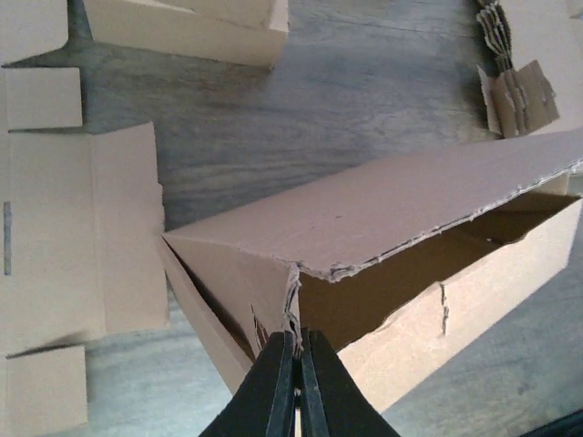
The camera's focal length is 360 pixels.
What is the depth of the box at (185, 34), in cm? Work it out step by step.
Real span ≈ 18.4 cm
Edges: (92, 34), (287, 34)
Apparent span = 287 − 92 = 195 px
Depth = focal length × real span / apparent span = 360 × 18.4 / 195 = 34.0 cm
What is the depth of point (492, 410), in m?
0.401
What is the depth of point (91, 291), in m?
0.289
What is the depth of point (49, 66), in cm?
32.3
